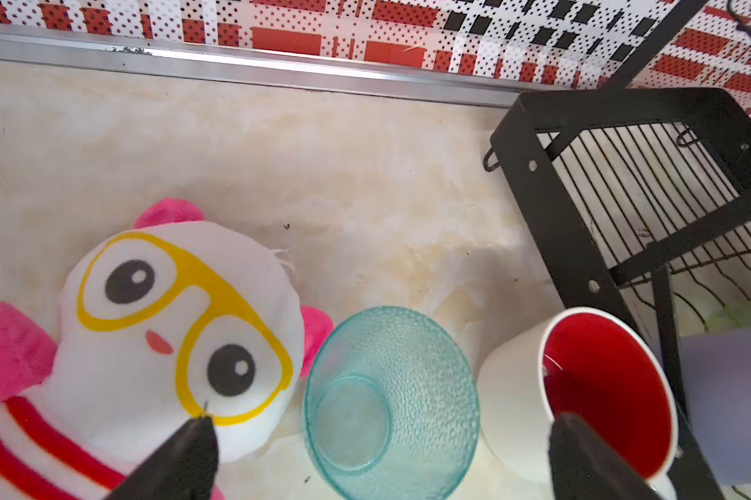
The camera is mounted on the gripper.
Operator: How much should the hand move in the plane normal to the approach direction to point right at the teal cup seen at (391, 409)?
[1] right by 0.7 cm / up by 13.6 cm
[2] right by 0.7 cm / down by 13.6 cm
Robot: 2
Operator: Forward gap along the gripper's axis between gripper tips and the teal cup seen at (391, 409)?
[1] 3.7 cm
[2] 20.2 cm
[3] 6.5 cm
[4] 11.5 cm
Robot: 4
